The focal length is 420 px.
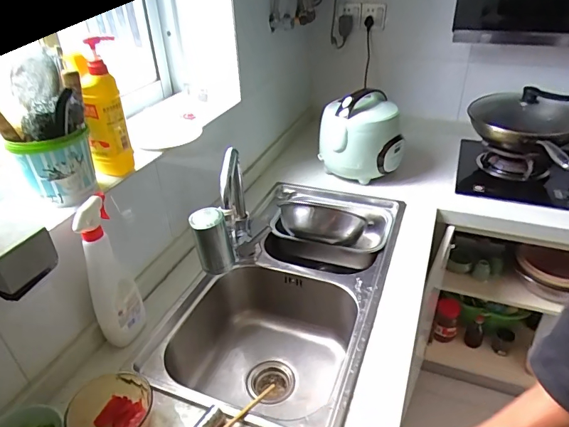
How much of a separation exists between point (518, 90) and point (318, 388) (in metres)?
1.160

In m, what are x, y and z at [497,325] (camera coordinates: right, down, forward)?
(0.775, 0.408, 1.511)

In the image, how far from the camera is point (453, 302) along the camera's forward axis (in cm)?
149.5

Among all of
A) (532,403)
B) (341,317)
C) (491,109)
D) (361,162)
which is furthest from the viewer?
(491,109)

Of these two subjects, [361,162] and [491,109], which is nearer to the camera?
[361,162]

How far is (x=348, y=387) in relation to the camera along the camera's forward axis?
702 mm

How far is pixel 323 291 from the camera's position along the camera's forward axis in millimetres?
976

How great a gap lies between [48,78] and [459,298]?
140.3 cm

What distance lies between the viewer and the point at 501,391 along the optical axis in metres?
1.493

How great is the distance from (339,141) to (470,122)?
54.3 cm

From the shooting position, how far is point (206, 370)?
98.7cm

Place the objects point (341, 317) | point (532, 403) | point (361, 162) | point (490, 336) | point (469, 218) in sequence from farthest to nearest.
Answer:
point (490, 336), point (361, 162), point (469, 218), point (341, 317), point (532, 403)

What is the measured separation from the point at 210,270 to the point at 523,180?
1043mm

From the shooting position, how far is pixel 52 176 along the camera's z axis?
0.676 metres

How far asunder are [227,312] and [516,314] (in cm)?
106.2

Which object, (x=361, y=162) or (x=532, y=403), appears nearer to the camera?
(x=532, y=403)

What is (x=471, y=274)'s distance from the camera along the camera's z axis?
1.376m

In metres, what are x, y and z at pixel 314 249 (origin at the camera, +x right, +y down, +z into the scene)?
(0.076, 0.093, 1.076)

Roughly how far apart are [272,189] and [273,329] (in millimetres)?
420

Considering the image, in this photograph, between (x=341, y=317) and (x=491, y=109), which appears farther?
(x=491, y=109)

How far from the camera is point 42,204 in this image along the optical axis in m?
0.696

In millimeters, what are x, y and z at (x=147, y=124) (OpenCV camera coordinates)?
(-381, -249, 1157)

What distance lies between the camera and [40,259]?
0.576 metres
